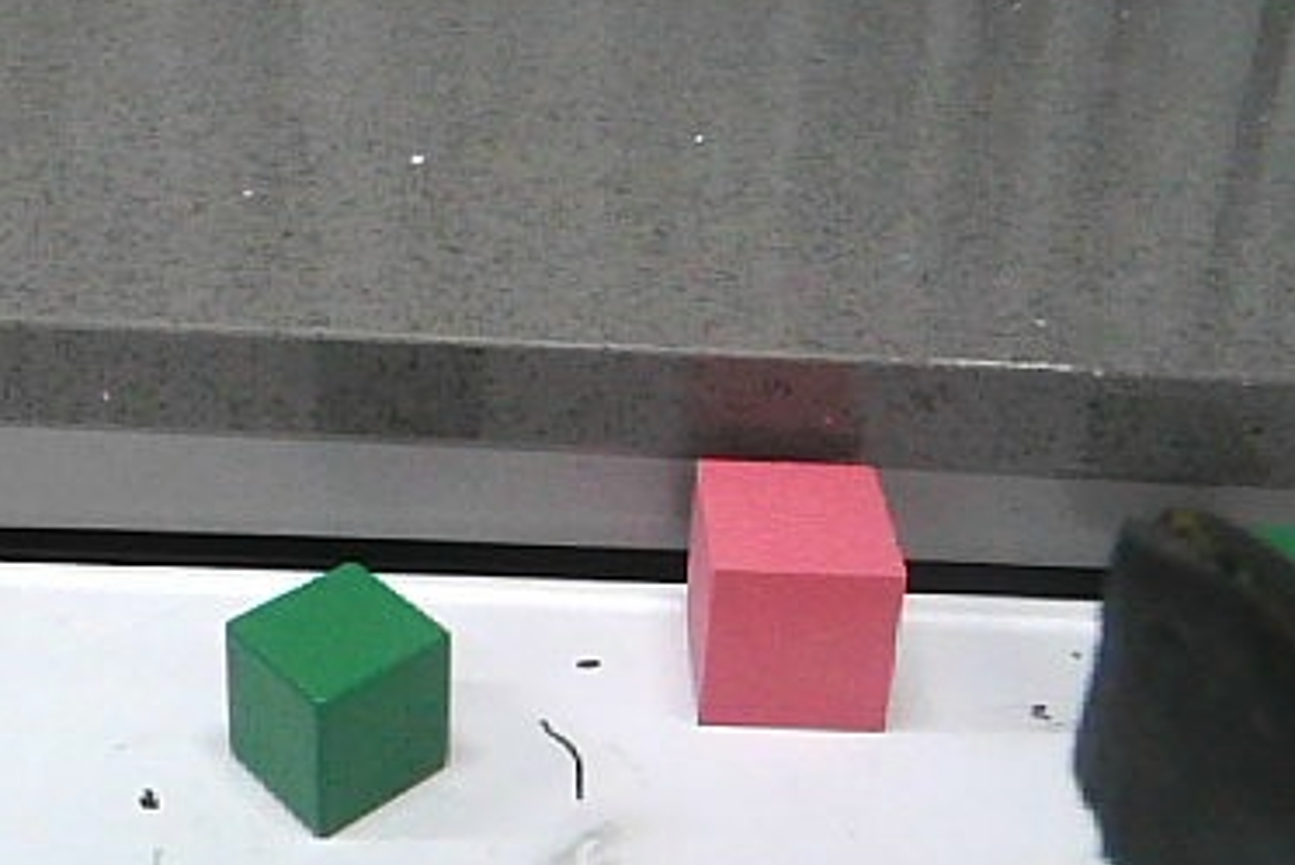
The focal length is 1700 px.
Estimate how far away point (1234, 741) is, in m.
0.088
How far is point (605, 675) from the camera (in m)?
0.554
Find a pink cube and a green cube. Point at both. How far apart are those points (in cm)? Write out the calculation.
Pink cube: at (793, 588), depth ~ 51.1 cm
Green cube: at (338, 696), depth ~ 47.0 cm
Difference in the image plane ~ 13.3 cm
Depth difference = 51.1 - 47.0 = 4.1 cm
Distance = sqrt(difference in the image plane**2 + depth difference**2) = sqrt(13.3**2 + 4.1**2) = 13.9 cm
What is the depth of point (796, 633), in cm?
51.8
